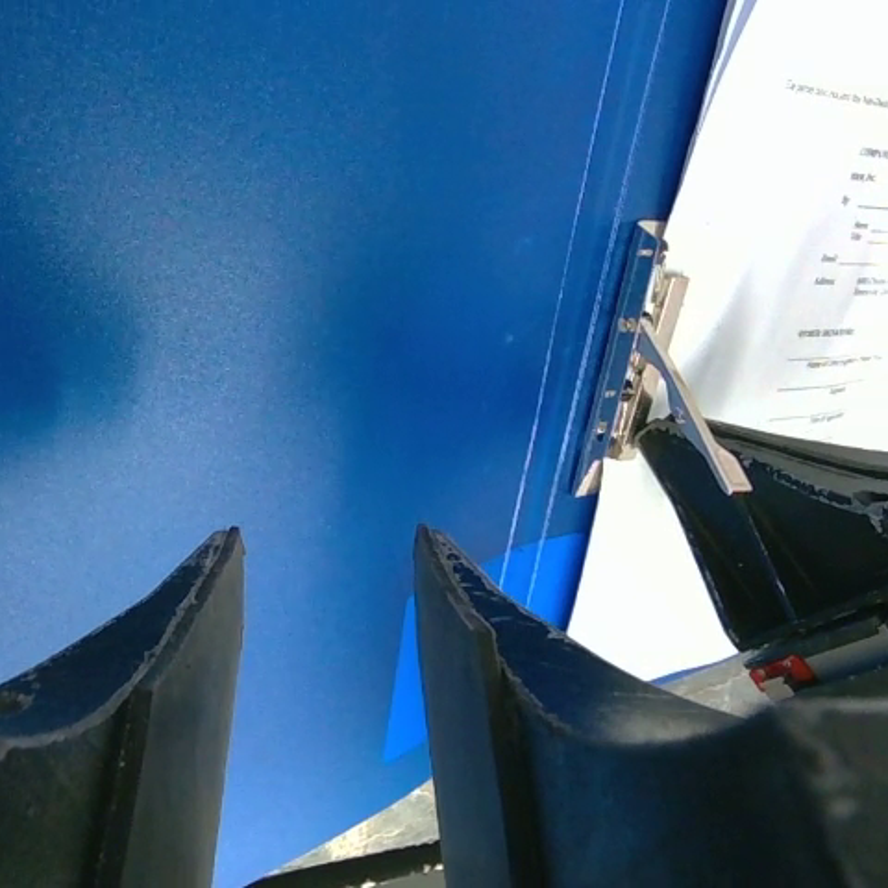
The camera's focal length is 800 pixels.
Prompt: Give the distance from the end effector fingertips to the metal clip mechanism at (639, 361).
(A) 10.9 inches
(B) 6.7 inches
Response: B

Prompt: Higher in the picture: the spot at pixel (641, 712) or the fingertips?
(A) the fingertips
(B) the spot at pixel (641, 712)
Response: A

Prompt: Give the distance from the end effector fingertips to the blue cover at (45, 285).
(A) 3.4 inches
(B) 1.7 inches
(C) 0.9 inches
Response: A

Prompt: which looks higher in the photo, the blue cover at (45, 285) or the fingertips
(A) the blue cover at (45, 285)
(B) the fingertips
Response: A

